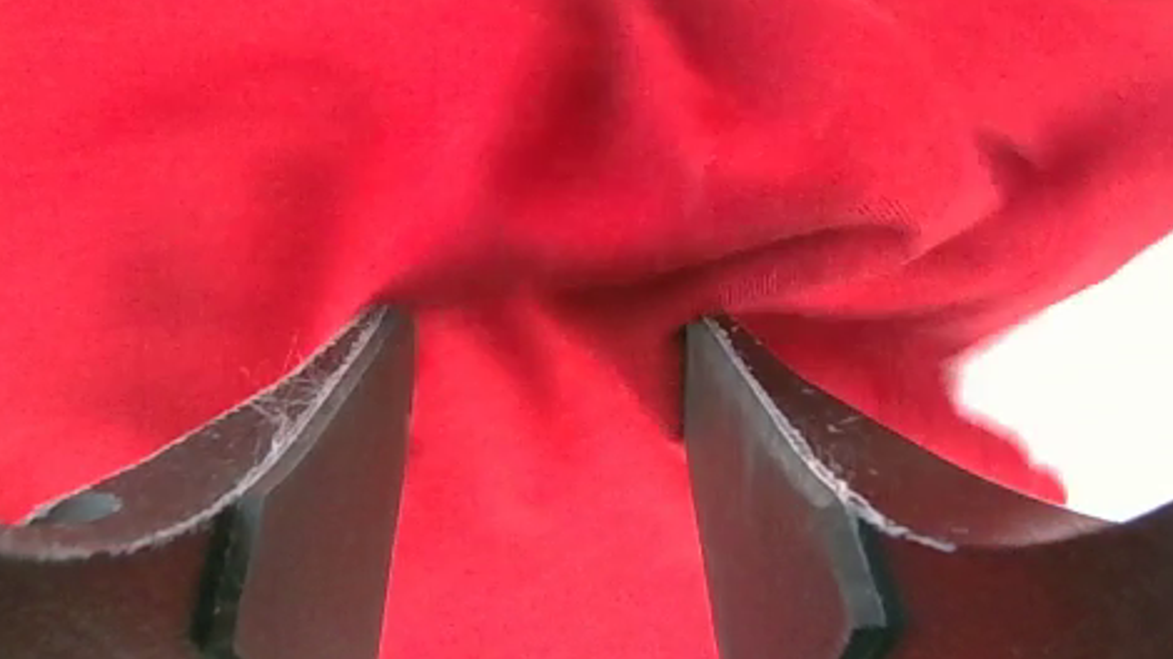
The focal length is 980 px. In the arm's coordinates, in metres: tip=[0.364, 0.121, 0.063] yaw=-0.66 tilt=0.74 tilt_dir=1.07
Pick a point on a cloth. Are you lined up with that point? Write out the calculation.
Cloth: pixel (150, 73)
Going straight down, the gripper lands at: (552, 303)
Error right in the image ≈ -0.066 m
Error up in the image ≈ 0.038 m
Image right, in the arm's axes = (cos(yaw), sin(yaw)) = (cos(-0.66), sin(-0.66)) = (0.790, -0.613)
Image up, in the arm's axes = (-sin(yaw), cos(yaw)) = (0.613, 0.790)
Move = error right · image right + error up · image up = -0.066 · (0.790, -0.613) + 0.038 · (0.613, 0.790) = (-0.029, 0.070) m
Goal = tip + move = (0.364, 0.121) + (-0.029, 0.070) = (0.335, 0.191) m
Length of the move = √((-0.029)² + 0.070²) = 0.076 m
Lined up (within 0.02 m)? 0.076 ≥ 0.02, so no
